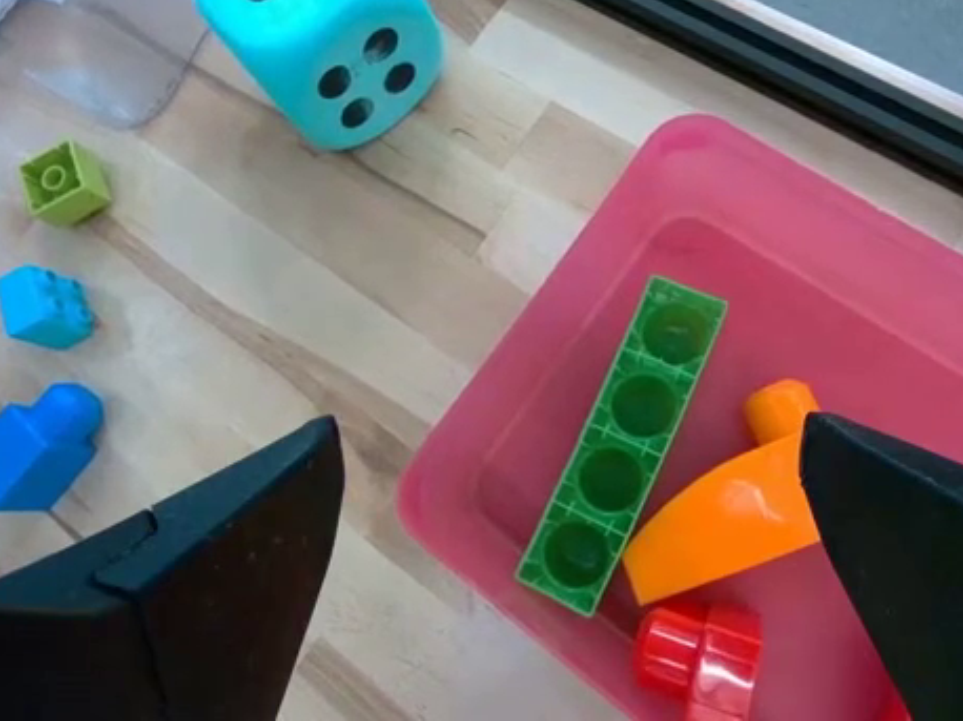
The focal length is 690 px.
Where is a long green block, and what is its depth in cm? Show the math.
Position in the image: (621, 463)
Edges: (552, 598), (693, 290)
Apparent span = √((693 - 552)² + (598 - 290)²) = 339 px
True span ≈ 12.6 cm
Depth = focal length · true span / apparent span = 690 · 12.6 / 339 = 25.6 cm
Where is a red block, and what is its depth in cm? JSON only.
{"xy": [699, 652], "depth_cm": 21.4}
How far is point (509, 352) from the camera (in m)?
0.305
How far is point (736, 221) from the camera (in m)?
0.304
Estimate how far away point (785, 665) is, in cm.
26.5
